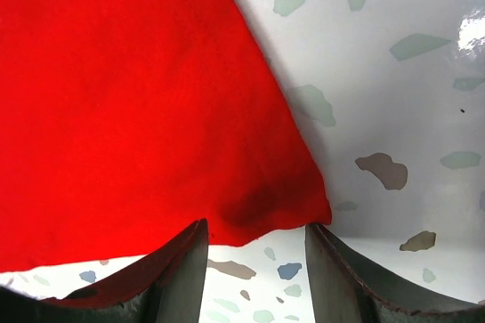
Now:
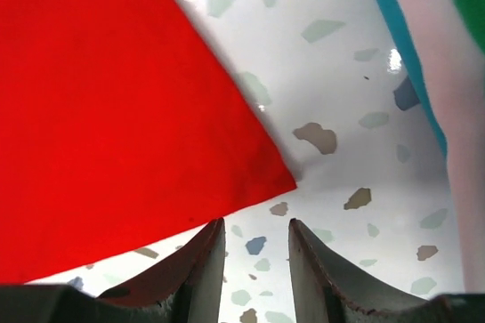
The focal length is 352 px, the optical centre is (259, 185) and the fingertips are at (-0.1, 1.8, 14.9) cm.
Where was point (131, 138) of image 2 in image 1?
[154, 142]
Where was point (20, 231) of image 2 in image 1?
[21, 223]
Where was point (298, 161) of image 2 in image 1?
[353, 192]
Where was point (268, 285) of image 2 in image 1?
[296, 310]
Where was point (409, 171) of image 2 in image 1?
out of view
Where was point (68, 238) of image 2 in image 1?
[72, 235]
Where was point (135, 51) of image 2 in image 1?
[173, 46]
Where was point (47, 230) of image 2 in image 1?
[50, 225]
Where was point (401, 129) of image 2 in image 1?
out of view
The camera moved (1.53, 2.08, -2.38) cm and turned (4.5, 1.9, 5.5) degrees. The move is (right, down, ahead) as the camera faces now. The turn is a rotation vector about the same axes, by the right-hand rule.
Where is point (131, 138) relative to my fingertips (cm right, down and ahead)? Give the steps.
Match in image 1: (154, 142)
Lens distortion: small
Without the rotation = (154, 142) rotated by (-4.5, -1.9, -5.5) degrees = (139, 180)
Shift in y = 180 - 138 = 42 px
Pixels from centre = 180 - 185 = -5 px
Depth = (focal length * move down - pixels from centre * move ahead) / shift = (352 * 2.08 - (-5) * (-2.38)) / 42 = (732.16 - 11.9) / 42 = 720.26 / 42 = 17.1 cm
Right of the camera = (x - centre x) * depth / focal length = (131 - 259) * 17.1 / 352 = -6.2 cm
Down from the camera = (y - centre y) * depth / focal length = (138 - 185) * 17.1 / 352 = -2.3 cm
From the fingertips = (right, down, depth) - fingertips = (-6.2, -2.3, 17.1) - (-0.1, 1.8, 14.9) = (-6.1, -4.1, 2.2) cm
Would closing now pinch that exact spot? no
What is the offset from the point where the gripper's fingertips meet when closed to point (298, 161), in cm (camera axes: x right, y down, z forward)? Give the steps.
Match in image 1: (353, 192)
Lens distortion: small
Without the rotation = (353, 192) rotated by (-4.5, -1.9, -5.5) degrees = (342, 211)
Shift in y = 211 - 161 = 50 px
Pixels from centre = 211 - 185 = 26 px
Depth = (focal length * move down - pixels from centre * move ahead) / shift = (352 * 2.08 - 26 * (-2.38)) / 50 = (732.16 - (-61.88)) / 50 = 794.04 / 50 = 15.9 cm
Right of the camera = (x - centre x) * depth / focal length = (298 - 259) * 15.9 / 352 = 1.8 cm
Down from the camera = (y - centre y) * depth / focal length = (161 - 185) * 15.9 / 352 = -1.1 cm
From the fingertips = (right, down, depth) - fingertips = (1.8, -1.1, 15.9) - (-0.1, 1.8, 14.9) = (1.9, -2.9, 1.0) cm
Would closing now pinch that exact spot? no
